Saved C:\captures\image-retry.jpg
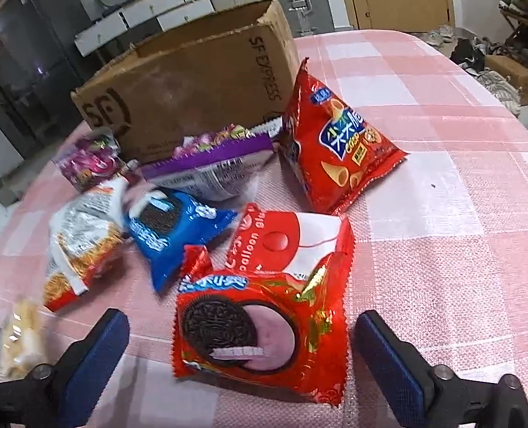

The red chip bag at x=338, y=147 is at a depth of 6.8 inches.
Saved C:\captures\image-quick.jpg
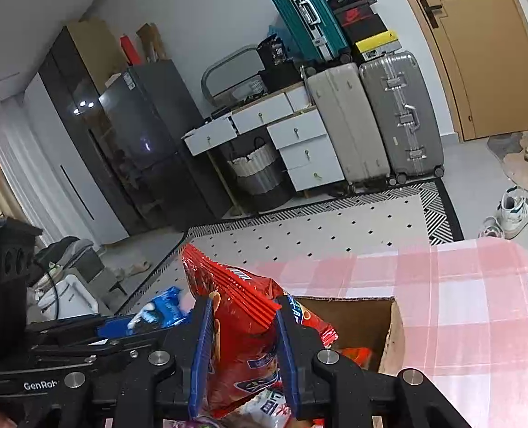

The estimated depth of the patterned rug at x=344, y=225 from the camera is 69.8 inches.
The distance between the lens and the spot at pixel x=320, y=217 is 79.2 inches.
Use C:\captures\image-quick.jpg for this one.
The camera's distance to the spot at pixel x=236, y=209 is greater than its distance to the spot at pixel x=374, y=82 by 45.4 inches.
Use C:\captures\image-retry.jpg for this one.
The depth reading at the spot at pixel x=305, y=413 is 4.3 inches.
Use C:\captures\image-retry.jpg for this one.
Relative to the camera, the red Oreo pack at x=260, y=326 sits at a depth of 4.1 inches.
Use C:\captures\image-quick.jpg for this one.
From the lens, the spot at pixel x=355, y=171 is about 81.8 inches away.
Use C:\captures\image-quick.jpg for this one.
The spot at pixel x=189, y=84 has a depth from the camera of 105.2 inches.
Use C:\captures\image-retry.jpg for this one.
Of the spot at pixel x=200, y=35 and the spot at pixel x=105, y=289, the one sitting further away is the spot at pixel x=200, y=35.
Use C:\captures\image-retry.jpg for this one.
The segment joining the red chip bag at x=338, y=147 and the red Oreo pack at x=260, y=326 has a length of 4.7 inches.
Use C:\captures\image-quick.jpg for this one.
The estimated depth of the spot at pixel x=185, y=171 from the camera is 102.9 inches.
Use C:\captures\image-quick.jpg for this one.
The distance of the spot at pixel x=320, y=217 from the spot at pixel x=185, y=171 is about 54.0 inches.
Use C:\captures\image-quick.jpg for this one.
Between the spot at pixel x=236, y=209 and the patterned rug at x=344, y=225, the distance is 51.7 inches.
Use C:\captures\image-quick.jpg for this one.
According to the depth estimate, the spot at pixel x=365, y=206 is 73.4 inches from the camera.
